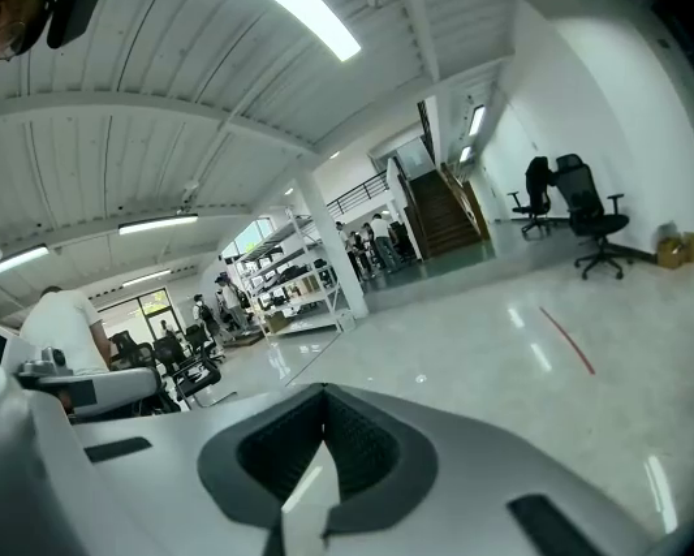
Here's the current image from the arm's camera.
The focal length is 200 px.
[request] Which object lies further away from the lens, point <251, 336> or point <203, 163>?
[reply] Point <251, 336>
[request] From this vantage point, how far off is point <232, 395>, in cm? No need to be exact.
[reply] Roughly 185 centimetres
[request] Find the real distance, not the image one, between point <280, 121> and point <203, 175>. Measure in cm. No need to be exact.
[reply] Roughly 127 centimetres
[request] How far is point <203, 175> from me, looking through this camera, in cm? No need to be exact.
[reply] Roughly 215 centimetres
[request] From the camera, how far is point <280, 121>, in cm? No need to be exact.
[reply] Roughly 200 centimetres
[request] Point <275, 384> from point <163, 357>, distance, in cm? No need to be exact.
[reply] Roughly 217 centimetres
[request] How far is point <232, 395> from point <203, 163>, in cm? No need to be exact.
[reply] Roughly 290 centimetres
[request] distance camera point <275, 384>
Measure in cm. No need to be exact.
[reply] Roughly 189 centimetres
